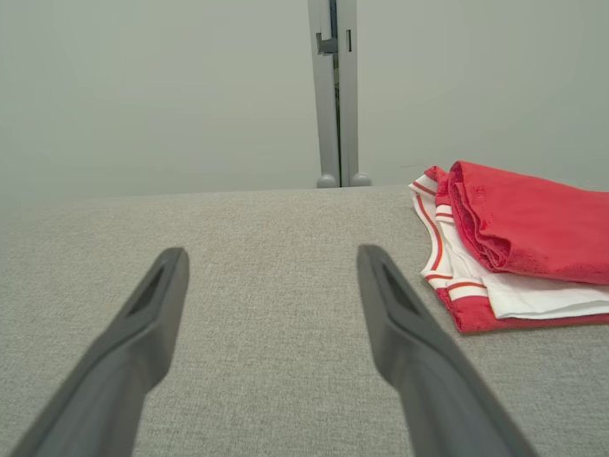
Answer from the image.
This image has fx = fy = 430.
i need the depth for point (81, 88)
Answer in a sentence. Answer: It's 32.9 inches away.
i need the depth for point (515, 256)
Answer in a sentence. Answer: It's 11.3 inches away.
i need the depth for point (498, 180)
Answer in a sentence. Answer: It's 15.0 inches away.
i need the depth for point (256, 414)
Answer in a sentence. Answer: It's 9.6 inches away.
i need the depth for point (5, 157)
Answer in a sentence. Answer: It's 36.7 inches away.
